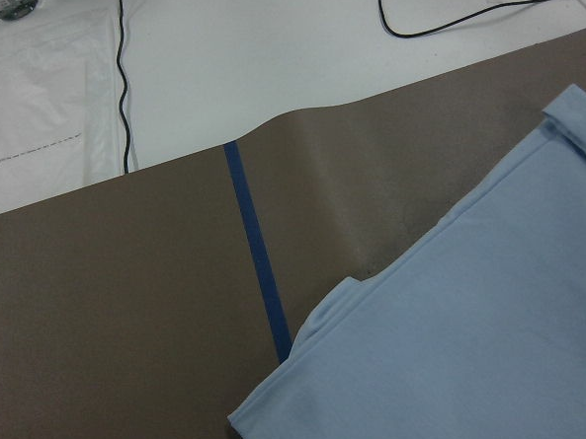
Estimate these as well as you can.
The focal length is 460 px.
depth excess of point (175, 109) over point (560, 302) (cm) = 26.7
point (171, 278)/point (132, 13) closer to camera = point (171, 278)
point (39, 318) compared to the white bench @ (268, 57), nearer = point (39, 318)
measured depth of point (491, 84) (cm) = 33.8
